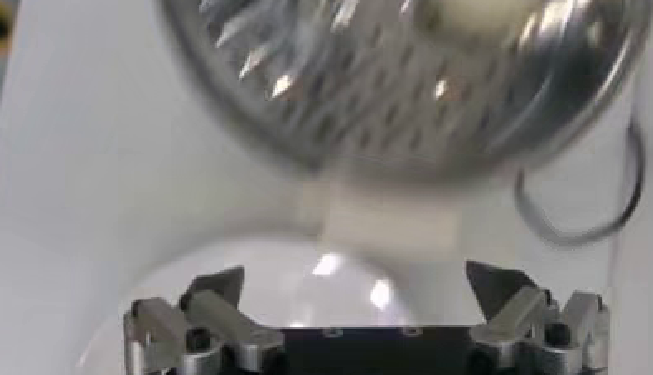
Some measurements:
Q: Which object has the greater depth, pixel column 67, row 206 or pixel column 652, row 70?
A: pixel column 652, row 70
Q: What is the depth value of pixel column 123, row 223 (inches)? No need to be exact. Number only.
A: 18
Q: Please report the distance between the lens and pixel column 372, row 130. Answer in inches. No need to be exact. Number only.
A: 13
Q: Between pixel column 67, row 206 and pixel column 70, row 334, how far is it (inches)? No need to be exact. Number only.
A: 4
Q: whats closer to the camera pixel column 383, row 116 or pixel column 173, row 199
A: pixel column 383, row 116
